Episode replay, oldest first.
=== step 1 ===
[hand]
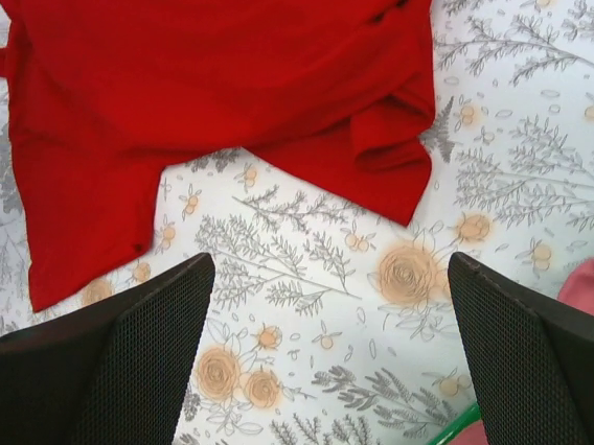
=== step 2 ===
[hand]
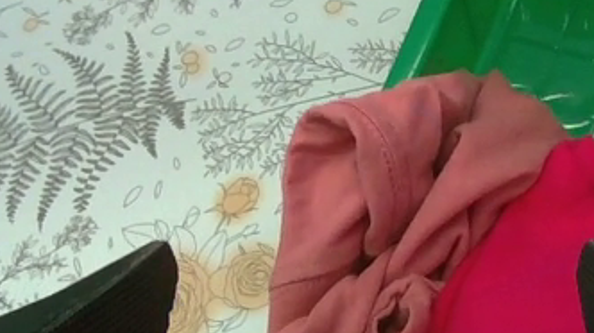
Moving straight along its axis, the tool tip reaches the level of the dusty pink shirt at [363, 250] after 4.7 cm.
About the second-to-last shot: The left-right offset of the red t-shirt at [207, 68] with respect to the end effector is 11.6 cm left.
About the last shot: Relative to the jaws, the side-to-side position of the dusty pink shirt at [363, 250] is 0.5 cm left.
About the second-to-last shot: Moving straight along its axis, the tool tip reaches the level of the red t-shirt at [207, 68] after 26.0 cm.
